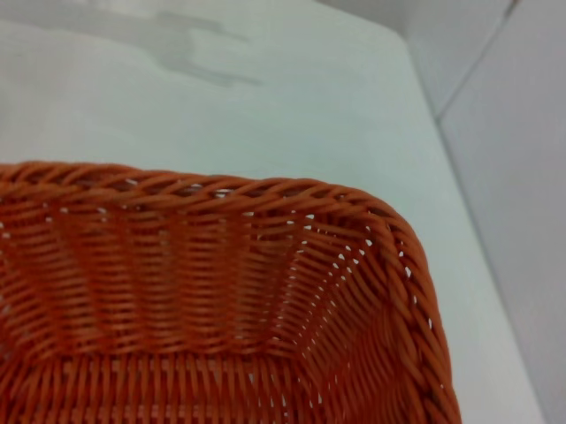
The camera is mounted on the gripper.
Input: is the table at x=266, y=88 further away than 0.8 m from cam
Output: no
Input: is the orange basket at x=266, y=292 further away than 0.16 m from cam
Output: yes
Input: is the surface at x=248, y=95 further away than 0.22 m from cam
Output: yes
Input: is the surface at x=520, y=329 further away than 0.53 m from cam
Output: no
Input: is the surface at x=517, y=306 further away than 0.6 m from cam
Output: no
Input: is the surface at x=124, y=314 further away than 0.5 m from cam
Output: no
